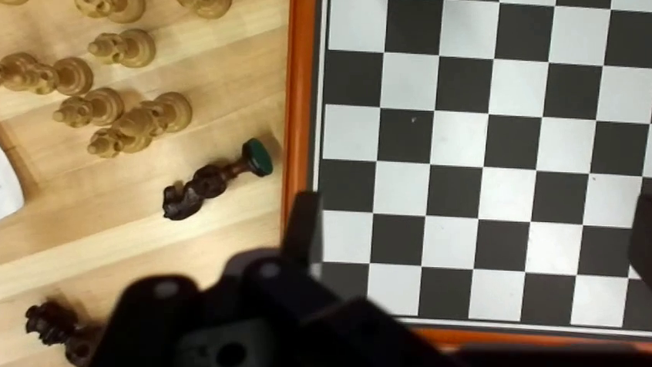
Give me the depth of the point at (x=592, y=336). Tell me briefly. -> I'd say 430 mm.
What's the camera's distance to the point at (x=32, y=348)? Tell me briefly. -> The depth is 491 mm.
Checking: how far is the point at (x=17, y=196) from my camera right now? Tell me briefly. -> Approximately 453 mm.
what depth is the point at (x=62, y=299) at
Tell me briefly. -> Maybe 479 mm.
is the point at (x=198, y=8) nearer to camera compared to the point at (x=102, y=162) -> yes
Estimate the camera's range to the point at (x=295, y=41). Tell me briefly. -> About 403 mm from the camera.
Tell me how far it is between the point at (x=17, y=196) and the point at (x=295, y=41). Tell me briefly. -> They're about 244 mm apart.
